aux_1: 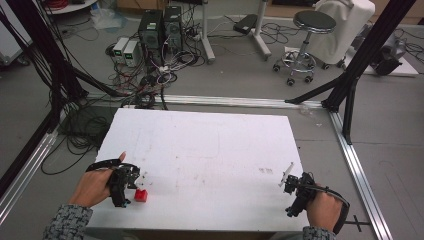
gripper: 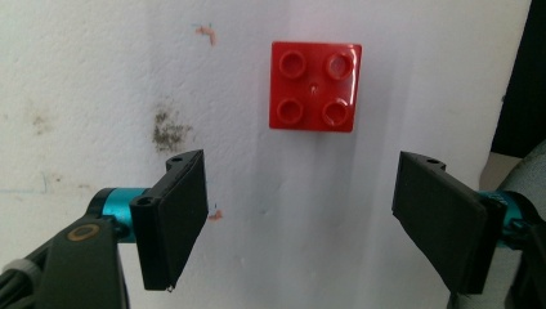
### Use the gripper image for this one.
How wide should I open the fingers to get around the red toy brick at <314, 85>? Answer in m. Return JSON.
{"value_m": 0.031}

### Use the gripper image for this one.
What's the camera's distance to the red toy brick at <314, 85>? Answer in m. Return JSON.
{"value_m": 0.099}

